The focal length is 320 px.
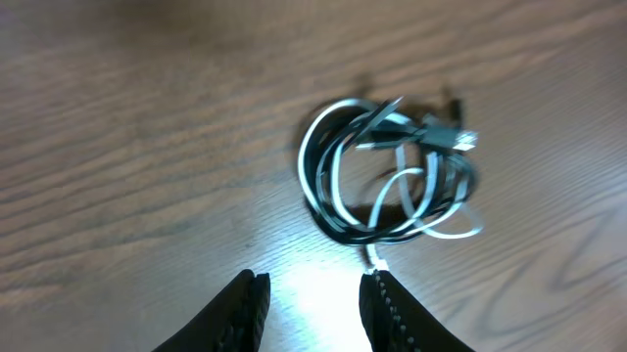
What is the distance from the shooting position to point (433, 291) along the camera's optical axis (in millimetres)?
292

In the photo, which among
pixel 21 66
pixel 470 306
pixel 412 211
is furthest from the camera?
pixel 470 306

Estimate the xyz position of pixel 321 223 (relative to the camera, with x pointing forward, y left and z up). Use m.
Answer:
(0.248, -0.005, -0.037)

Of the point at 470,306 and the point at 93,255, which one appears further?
the point at 470,306

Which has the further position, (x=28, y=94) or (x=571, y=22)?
(x=571, y=22)

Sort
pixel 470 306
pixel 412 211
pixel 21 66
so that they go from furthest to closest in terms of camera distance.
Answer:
1. pixel 470 306
2. pixel 412 211
3. pixel 21 66

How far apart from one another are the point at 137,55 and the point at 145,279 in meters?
0.156

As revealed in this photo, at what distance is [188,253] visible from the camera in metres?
0.234

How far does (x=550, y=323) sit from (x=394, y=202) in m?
0.237

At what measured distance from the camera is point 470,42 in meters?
0.264

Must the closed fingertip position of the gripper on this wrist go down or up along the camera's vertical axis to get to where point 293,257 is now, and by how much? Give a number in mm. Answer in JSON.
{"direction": "down", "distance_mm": 31}

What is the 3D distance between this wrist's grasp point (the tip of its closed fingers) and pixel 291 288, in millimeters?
173

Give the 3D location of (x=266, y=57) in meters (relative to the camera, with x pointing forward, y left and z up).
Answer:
(0.227, 0.035, 0.085)

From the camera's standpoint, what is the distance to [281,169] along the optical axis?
0.792 feet

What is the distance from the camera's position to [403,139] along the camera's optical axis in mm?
245

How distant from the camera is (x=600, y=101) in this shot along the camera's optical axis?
0.307m

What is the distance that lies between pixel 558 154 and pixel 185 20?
0.345 metres

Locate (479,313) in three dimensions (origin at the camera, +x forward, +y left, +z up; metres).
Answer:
(0.309, -0.161, -0.135)

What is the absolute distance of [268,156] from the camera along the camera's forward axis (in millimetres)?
237

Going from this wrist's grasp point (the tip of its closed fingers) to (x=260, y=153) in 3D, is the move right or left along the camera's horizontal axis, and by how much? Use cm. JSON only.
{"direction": "left", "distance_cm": 4.0}

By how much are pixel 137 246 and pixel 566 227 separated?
0.394m

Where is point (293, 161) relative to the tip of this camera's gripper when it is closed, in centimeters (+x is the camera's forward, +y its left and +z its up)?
(14.7, 1.6, 4.5)

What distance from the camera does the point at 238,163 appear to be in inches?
9.17

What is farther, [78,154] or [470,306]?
[470,306]

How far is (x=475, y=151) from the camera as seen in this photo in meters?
0.281

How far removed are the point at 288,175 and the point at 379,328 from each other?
169 millimetres

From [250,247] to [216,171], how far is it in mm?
64
